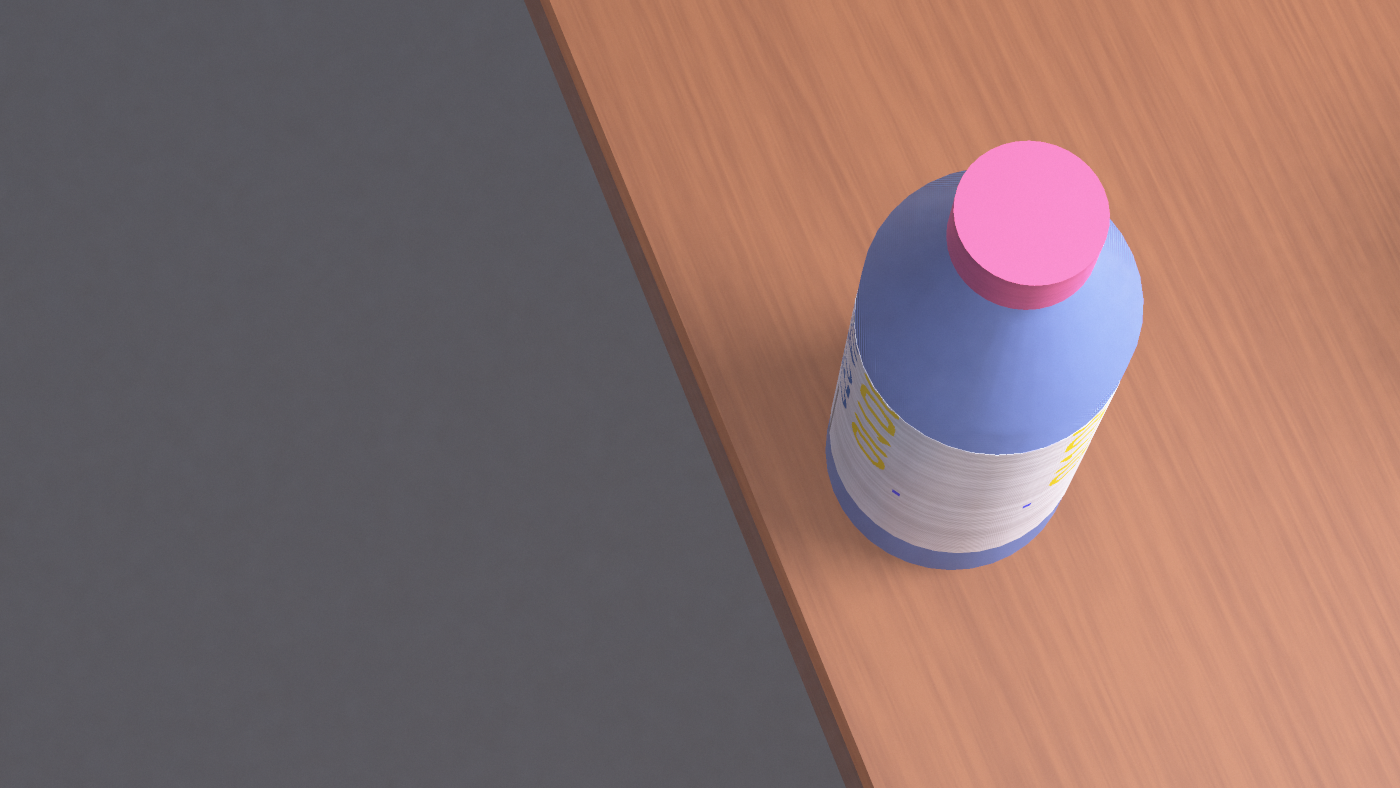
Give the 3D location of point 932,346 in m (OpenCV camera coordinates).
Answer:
(0.047, -0.009, 0.583)

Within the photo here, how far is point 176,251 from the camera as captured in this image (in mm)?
1545

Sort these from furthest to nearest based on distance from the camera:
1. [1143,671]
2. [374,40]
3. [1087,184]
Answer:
[374,40] > [1143,671] > [1087,184]

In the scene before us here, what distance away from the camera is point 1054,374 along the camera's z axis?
58.3 cm

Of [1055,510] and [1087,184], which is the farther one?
[1055,510]

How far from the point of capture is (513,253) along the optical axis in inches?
61.03

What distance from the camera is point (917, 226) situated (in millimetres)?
589

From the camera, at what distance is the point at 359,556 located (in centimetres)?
149.4

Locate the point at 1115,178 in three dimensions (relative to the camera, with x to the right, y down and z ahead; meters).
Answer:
(0.103, -0.053, 0.724)

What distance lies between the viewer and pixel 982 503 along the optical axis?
63.8 centimetres

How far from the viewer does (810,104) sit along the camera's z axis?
2.388 feet

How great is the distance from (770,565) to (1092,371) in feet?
0.428

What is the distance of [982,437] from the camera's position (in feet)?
1.954

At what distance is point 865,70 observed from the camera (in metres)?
0.731

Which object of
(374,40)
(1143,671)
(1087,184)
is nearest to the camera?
(1087,184)

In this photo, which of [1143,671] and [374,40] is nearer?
[1143,671]

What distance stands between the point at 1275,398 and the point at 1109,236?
0.131 meters

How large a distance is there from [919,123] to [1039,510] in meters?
0.116

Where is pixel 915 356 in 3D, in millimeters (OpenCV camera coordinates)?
(43, -8, 587)

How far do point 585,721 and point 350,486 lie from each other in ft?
0.570

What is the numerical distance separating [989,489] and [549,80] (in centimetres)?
98.5

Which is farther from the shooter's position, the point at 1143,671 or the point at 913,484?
the point at 1143,671

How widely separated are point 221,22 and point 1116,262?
1.072 meters
